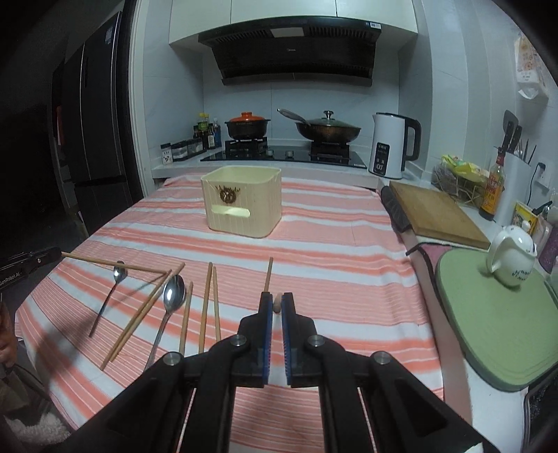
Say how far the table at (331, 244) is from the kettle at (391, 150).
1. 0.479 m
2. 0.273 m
1
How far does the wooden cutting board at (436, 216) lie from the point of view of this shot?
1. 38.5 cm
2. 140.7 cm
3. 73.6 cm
1
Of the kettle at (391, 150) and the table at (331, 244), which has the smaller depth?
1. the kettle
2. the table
2
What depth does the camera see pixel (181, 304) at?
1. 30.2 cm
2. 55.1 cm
1
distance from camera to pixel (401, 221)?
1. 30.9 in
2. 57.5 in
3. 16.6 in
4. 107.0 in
3
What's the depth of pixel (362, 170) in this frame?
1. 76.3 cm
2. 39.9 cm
1
